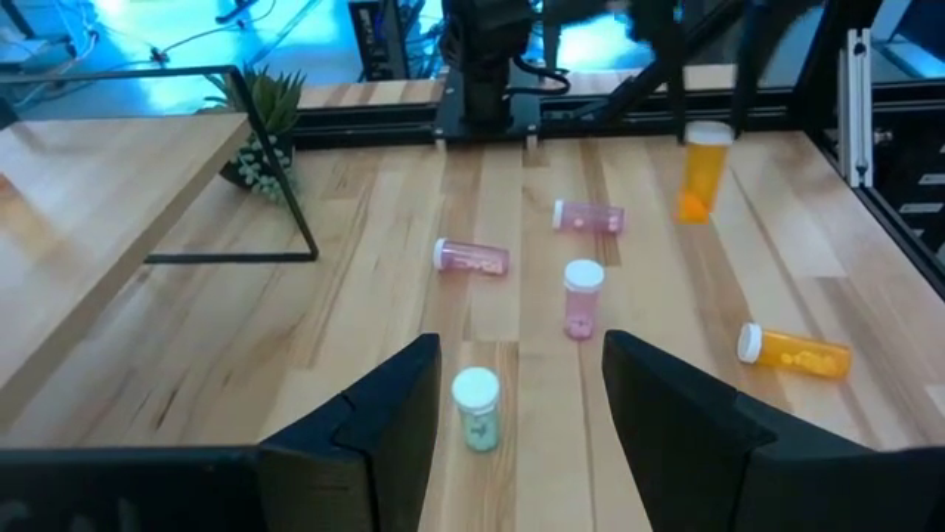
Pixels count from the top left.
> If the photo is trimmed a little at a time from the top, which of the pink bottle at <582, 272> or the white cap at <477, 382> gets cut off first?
the pink bottle
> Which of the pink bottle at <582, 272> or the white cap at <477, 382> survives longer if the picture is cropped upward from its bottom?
the pink bottle
